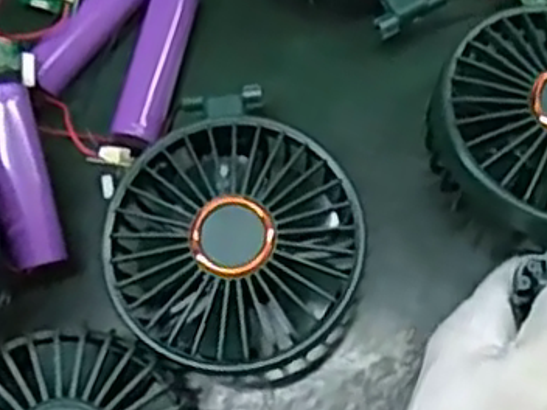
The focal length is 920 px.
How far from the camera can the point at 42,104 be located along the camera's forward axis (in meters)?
0.362

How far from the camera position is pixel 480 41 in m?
0.323

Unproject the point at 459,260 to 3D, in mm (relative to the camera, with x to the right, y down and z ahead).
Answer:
(72, 21, 351)

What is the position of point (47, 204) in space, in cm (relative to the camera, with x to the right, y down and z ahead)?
(-8.0, -0.1, 34.1)

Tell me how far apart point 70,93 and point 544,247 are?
0.193m

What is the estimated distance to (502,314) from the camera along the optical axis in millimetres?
300

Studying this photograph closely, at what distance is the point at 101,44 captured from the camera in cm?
37.1

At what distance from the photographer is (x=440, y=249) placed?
13.91 inches

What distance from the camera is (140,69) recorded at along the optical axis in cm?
36.4

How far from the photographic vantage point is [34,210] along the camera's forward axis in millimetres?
338

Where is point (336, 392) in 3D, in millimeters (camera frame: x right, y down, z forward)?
(23, 68, 339)

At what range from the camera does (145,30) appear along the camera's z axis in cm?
36.8

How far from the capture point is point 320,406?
338 mm
